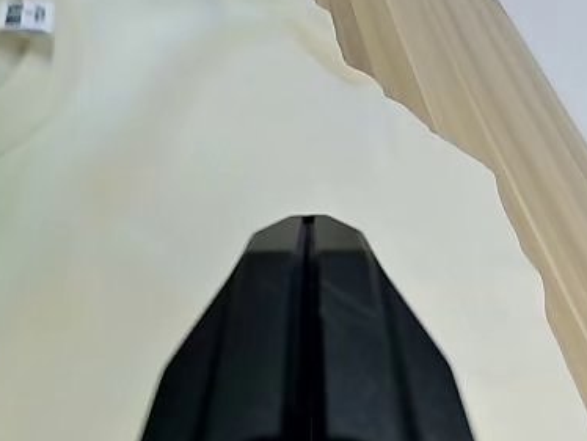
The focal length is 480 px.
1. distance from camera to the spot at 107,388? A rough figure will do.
0.16 meters or so.
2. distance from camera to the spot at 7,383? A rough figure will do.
0.14 meters or so.
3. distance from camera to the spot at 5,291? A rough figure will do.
0.15 meters or so.
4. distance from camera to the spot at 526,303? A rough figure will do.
0.33 meters or so.
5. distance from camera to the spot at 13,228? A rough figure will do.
0.16 meters or so.
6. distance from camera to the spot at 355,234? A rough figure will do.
0.08 meters or so.
